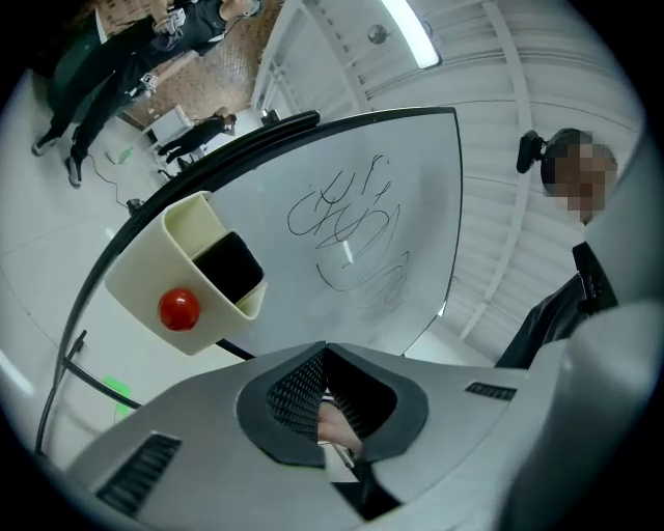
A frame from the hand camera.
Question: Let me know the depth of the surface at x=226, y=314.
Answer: 112 millimeters

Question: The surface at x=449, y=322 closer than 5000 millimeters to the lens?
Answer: yes

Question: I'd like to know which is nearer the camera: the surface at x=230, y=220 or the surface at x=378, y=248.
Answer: the surface at x=230, y=220

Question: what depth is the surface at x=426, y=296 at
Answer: 653 millimeters

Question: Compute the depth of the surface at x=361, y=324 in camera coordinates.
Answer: 421 millimeters

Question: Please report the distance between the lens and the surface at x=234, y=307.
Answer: 114 millimeters

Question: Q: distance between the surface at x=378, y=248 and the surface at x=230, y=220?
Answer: 277 millimeters

